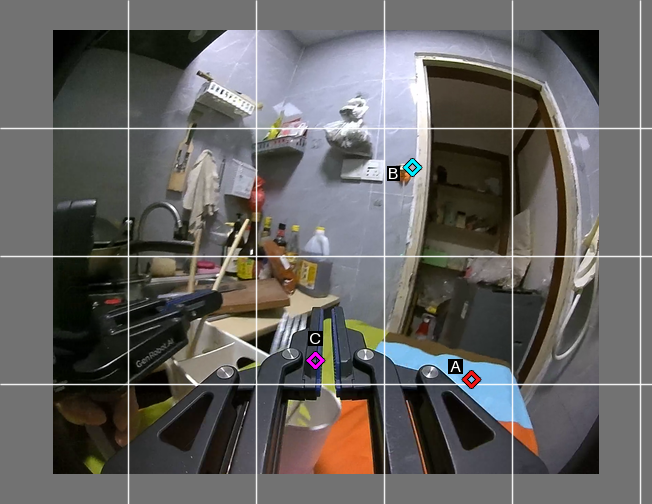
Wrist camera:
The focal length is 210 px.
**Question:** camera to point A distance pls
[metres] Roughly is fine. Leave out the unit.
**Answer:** 0.28

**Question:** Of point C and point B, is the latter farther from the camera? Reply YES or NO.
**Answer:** YES

